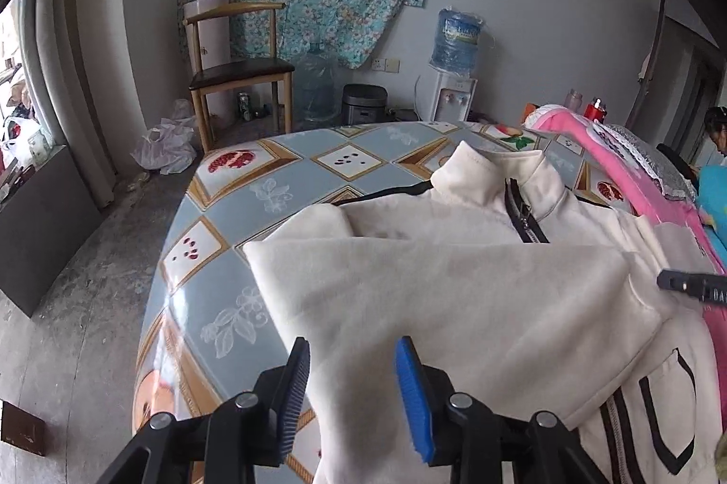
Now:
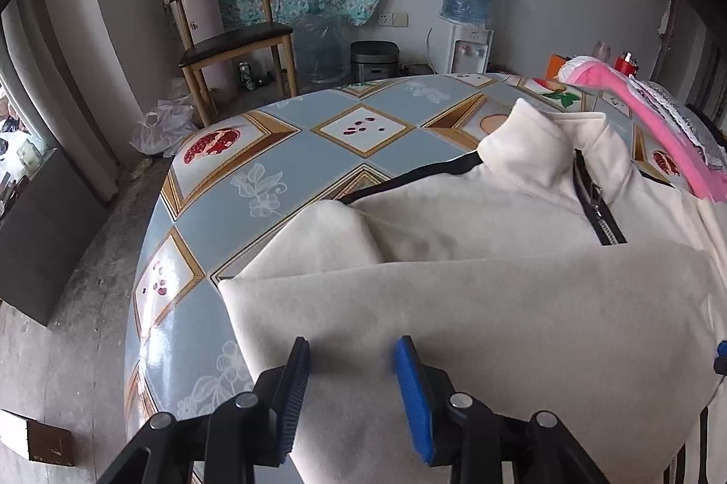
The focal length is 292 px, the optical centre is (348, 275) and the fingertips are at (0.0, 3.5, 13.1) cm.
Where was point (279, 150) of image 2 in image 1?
[286, 170]
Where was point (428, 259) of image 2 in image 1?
[389, 239]
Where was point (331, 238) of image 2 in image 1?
[324, 225]
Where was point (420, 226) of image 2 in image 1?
[383, 224]
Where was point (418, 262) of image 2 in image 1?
[379, 240]
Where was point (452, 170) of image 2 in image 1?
[410, 192]
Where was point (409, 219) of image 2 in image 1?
[375, 219]
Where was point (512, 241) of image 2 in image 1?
[450, 239]
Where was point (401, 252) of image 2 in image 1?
[369, 237]
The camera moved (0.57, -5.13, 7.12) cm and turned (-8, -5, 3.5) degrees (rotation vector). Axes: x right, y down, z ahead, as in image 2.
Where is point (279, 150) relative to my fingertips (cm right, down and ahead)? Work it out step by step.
Same point in image 1: (286, 170)
Lens distortion: too large to triangulate
Depth ~ 22.1 cm
Right of the camera ~ -5.7 cm
Down from the camera ~ -10.4 cm
Offset = (right, down, depth) - fingertips = (-5.7, -10.4, 22.1) - (0.0, 3.5, 13.1) = (-5.7, -13.9, 9.0) cm
Would the fingertips close on that exact spot? no
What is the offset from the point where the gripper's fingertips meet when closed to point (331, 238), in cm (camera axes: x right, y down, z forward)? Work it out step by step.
Same point in image 1: (324, 225)
Lens distortion: small
Without the rotation = (324, 225) rotated by (8, 5, -3.5) degrees = (345, 183)
Shift in y = 183 - 238 = -55 px
Pixels from centre = 183 - 275 = -92 px
Depth = (focal length * move down - pixels from centre * move ahead) / shift = (292 * (-5.13) - (-92) * 7.12) / (-55) = (-1497.96 - (-655.04)) / (-55) = -842.92 / (-55) = 15.3 cm
Right of the camera = (x - centre x) * depth / focal length = (331 - 348) * 15.3 / 292 = -0.9 cm
Down from the camera = (y - centre y) * depth / focal length = (238 - 275) * 15.3 / 292 = -1.9 cm
Offset = (right, down, depth) - fingertips = (-0.9, -1.9, 15.3) - (0.0, 3.5, 13.1) = (-0.9, -5.4, 2.2) cm
Would the fingertips close on that exact spot? no
